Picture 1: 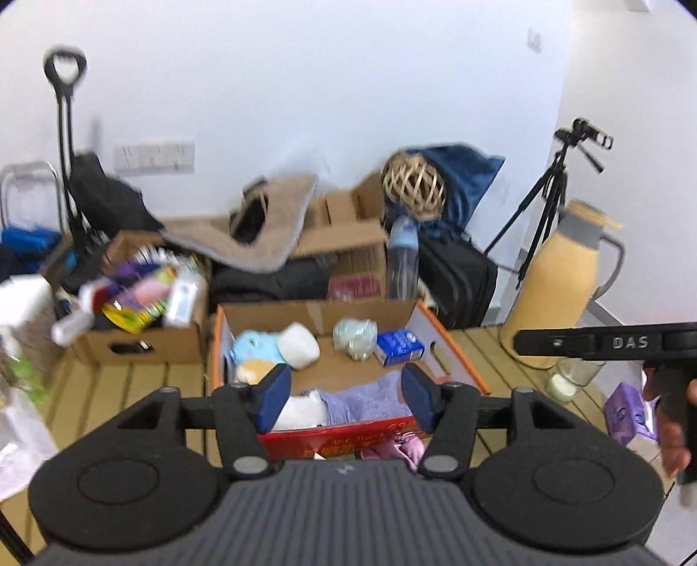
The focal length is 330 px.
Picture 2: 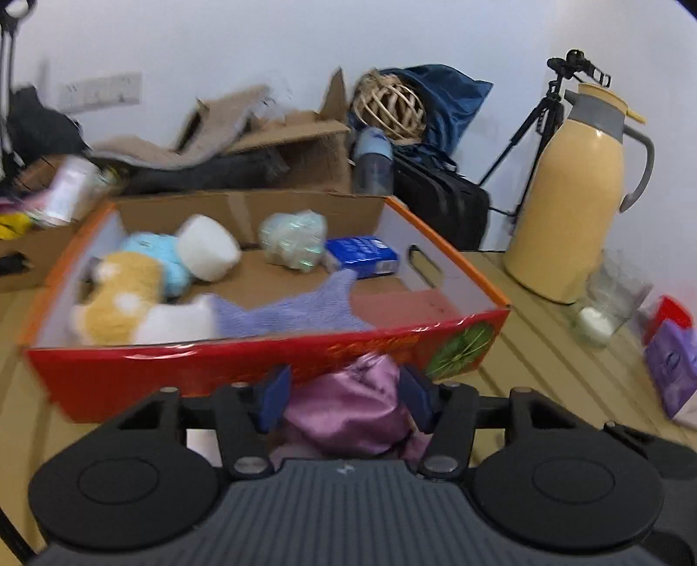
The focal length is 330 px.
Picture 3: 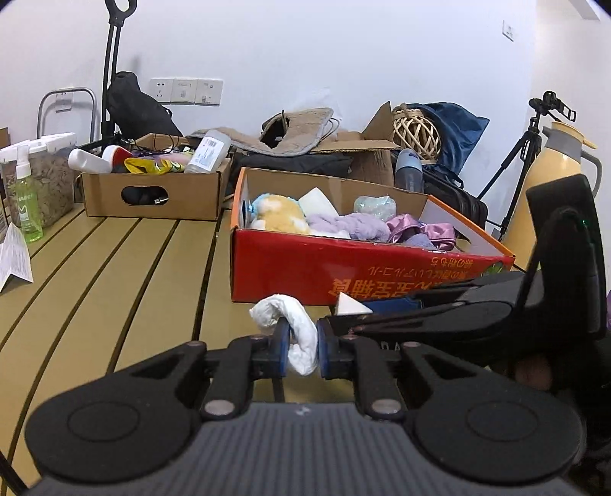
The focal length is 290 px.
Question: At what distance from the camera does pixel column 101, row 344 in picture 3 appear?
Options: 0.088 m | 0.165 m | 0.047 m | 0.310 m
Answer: 0.165 m

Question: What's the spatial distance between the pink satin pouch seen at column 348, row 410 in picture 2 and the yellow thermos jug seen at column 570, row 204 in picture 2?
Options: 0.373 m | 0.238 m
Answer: 0.373 m

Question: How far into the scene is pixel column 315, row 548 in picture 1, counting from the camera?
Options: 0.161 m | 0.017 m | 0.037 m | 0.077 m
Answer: 0.037 m

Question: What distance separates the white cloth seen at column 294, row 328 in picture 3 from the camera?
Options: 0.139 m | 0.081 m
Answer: 0.139 m

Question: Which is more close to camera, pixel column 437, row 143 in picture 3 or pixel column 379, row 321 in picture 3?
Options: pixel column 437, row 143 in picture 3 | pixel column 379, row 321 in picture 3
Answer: pixel column 379, row 321 in picture 3

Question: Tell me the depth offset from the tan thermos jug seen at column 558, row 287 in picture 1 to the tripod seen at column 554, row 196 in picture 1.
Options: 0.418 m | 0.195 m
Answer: 0.418 m

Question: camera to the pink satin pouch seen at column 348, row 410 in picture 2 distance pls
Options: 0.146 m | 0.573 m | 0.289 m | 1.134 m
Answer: 0.146 m

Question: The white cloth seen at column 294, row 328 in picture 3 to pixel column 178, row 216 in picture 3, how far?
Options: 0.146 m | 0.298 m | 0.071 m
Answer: 0.298 m

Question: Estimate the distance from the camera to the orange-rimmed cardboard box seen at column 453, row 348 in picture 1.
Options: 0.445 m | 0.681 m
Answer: 0.445 m

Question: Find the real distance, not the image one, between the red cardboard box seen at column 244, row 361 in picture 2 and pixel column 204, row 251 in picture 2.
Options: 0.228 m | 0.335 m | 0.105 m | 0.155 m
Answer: 0.155 m

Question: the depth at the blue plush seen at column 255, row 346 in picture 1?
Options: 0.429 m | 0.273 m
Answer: 0.429 m

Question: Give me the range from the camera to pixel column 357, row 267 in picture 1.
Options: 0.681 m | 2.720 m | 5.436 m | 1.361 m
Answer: 0.681 m

